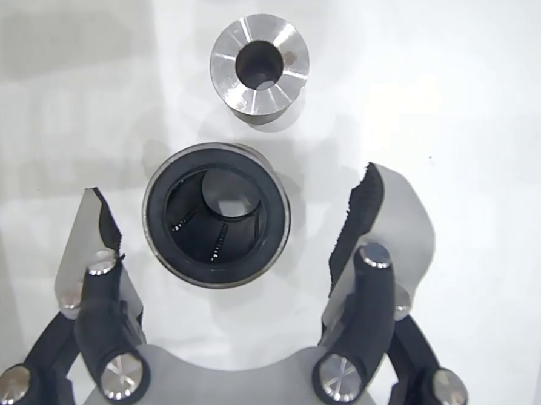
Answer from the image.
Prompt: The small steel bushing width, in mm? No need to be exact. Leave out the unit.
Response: 38

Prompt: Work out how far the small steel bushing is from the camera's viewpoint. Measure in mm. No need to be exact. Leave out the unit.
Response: 113

